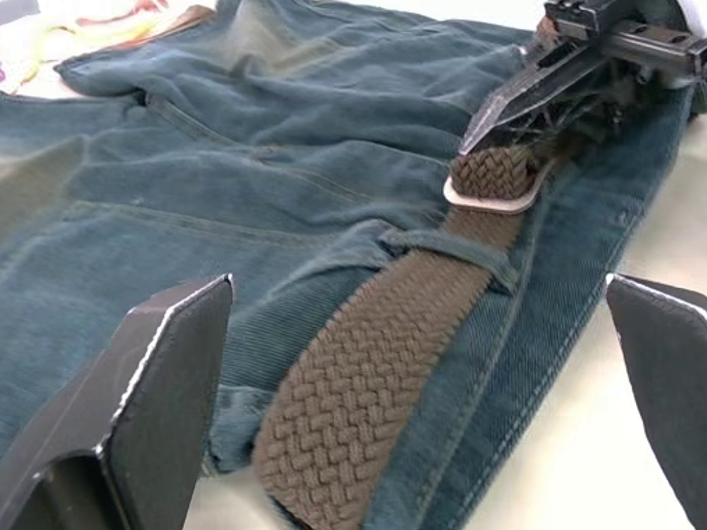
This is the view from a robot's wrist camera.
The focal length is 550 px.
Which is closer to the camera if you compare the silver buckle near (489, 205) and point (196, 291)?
point (196, 291)

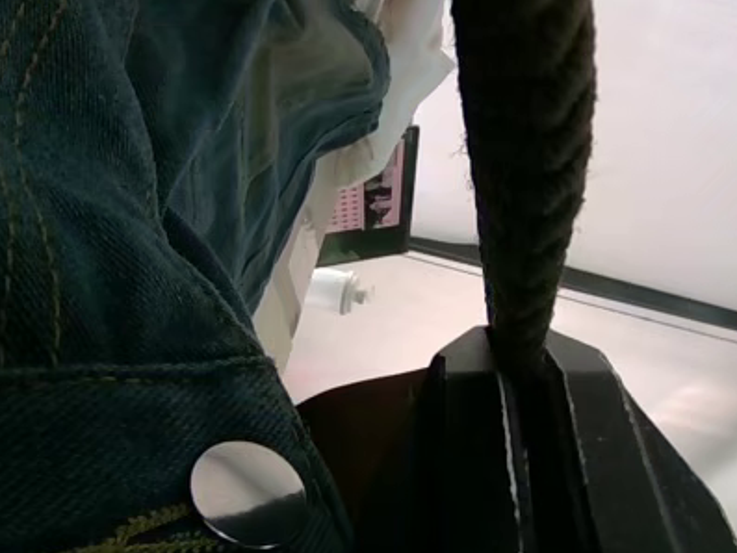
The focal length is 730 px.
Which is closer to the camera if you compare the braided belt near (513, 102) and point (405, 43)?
the braided belt near (513, 102)

